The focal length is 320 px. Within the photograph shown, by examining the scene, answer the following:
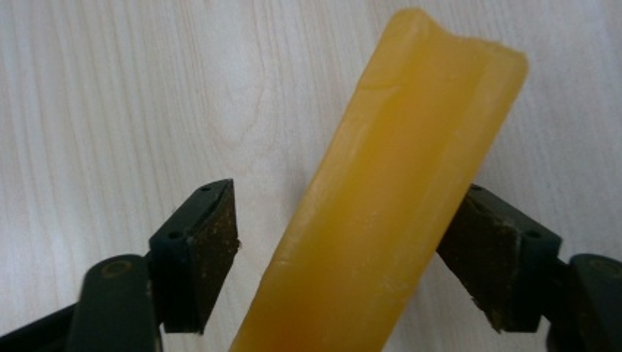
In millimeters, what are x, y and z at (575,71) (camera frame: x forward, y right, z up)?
(120, 100, 40)

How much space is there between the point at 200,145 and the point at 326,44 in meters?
0.073

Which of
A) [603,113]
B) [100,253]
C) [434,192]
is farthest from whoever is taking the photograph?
[100,253]

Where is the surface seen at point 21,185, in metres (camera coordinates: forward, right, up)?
(0.166, -0.153, -0.005)

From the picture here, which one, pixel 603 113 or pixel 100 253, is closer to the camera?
pixel 603 113

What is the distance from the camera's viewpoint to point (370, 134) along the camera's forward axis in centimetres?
7.6

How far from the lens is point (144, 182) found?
0.152 m

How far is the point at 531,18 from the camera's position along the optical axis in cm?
12.4

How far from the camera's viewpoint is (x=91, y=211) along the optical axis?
0.516ft

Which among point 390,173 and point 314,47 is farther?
point 314,47

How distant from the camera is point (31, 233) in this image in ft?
0.538

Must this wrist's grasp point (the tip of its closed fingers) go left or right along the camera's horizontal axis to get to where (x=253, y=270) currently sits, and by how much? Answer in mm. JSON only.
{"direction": "left", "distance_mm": 35}

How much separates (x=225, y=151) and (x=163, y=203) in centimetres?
3.9

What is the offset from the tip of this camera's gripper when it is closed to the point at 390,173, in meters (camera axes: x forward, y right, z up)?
(-0.038, 0.009, 0.008)

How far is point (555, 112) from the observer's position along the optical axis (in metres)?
0.121

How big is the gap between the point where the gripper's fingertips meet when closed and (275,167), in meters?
0.039

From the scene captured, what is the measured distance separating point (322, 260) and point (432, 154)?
0.037m

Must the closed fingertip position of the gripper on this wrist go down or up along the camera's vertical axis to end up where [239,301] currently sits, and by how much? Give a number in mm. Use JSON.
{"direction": "down", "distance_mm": 48}

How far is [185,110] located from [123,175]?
4.5 cm

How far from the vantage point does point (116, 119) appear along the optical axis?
0.157 metres

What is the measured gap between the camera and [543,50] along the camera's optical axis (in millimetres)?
122

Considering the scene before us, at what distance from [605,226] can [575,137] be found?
34mm

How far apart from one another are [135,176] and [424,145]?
0.449 ft

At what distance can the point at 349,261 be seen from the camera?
7.7 centimetres

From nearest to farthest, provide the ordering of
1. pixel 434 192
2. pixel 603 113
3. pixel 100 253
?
pixel 434 192, pixel 603 113, pixel 100 253

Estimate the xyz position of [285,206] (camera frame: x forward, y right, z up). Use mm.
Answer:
(139, -11, -13)
